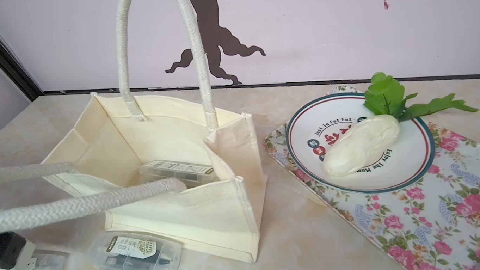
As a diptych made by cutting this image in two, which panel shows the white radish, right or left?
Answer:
right
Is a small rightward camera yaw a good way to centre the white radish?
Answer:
yes
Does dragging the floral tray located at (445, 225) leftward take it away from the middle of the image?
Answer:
no
